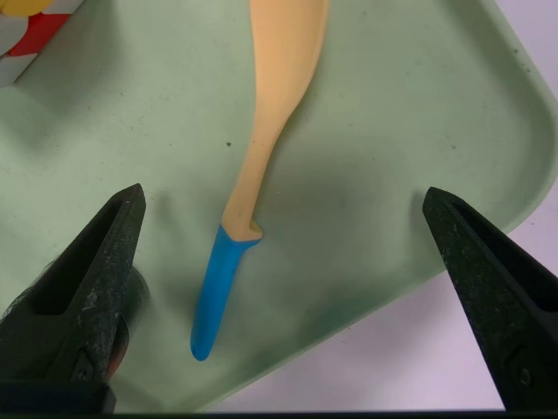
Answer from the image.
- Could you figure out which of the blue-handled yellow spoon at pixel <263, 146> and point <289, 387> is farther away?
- Point <289, 387>
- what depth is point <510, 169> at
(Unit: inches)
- 5.4 in
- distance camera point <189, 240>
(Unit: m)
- 0.156 m
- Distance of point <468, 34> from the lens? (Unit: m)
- 0.115 m
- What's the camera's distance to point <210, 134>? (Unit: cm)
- 13.3 cm
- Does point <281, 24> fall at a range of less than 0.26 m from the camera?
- Yep
